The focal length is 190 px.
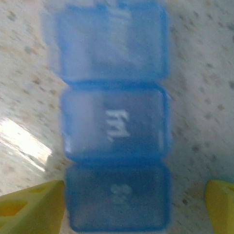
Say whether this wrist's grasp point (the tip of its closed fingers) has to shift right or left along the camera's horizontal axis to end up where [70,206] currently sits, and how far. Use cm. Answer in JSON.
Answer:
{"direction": "left", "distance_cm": 3.2}

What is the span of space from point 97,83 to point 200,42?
52 mm

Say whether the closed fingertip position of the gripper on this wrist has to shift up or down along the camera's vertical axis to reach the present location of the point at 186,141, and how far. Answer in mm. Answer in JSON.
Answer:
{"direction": "up", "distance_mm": 24}

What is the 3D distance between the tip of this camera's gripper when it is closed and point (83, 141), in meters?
0.034

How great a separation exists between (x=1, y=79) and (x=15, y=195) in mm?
56

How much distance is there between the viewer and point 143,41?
0.290ft

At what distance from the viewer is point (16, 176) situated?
0.100 metres

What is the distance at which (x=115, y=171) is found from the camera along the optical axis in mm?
93

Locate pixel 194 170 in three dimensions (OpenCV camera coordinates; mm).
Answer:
(38, 26, 90)

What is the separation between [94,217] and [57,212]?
19 mm

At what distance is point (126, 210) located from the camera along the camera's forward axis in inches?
3.68

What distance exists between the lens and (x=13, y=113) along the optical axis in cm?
9.8

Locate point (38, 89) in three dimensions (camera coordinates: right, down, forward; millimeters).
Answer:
(-38, -13, 96)

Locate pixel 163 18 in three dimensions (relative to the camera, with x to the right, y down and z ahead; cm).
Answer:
(2.1, -4.5, 8.6)

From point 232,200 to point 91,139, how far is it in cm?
6.5

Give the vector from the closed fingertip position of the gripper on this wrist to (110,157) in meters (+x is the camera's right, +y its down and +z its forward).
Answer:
(-0.012, -0.016, 0.001)

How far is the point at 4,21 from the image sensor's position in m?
0.095

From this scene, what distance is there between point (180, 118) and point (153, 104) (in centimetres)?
1.4

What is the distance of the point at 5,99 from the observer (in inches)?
3.86

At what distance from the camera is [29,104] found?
0.318 feet

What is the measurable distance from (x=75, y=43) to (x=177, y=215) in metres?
0.098

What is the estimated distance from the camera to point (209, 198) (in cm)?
8.5
